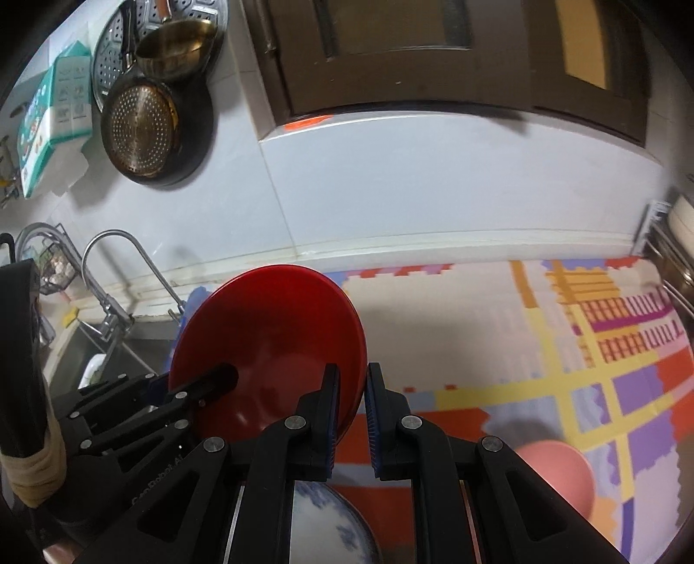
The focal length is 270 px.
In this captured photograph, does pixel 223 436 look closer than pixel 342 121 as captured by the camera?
Yes

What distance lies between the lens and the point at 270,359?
0.572 feet

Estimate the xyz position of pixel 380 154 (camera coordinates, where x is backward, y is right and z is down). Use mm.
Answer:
(-313, 39, -190)

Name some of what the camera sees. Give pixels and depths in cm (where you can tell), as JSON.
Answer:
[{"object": "pink plate", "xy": [560, 473]}, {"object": "strainer", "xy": [143, 126]}, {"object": "blue-and-white plate", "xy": [330, 521], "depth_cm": 18.6}, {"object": "red bowl", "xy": [269, 343], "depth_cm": 17.5}]

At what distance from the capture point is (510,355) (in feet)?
0.971

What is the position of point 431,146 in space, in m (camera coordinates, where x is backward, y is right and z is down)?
(-0.297, 0.105, -0.199)

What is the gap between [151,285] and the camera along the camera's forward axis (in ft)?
1.668

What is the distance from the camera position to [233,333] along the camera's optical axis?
16.7 cm

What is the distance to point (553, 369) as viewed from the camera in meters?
0.265

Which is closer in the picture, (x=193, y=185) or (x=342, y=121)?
(x=342, y=121)

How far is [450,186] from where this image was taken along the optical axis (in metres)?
0.337

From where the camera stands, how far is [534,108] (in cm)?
26.6

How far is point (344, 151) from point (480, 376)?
0.333 metres

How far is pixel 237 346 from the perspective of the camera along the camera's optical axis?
169 millimetres

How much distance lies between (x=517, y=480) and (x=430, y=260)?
0.390 m

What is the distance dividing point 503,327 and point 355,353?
29.3cm

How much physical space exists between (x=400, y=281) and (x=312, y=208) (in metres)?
0.173

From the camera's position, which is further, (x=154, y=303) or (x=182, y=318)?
(x=154, y=303)
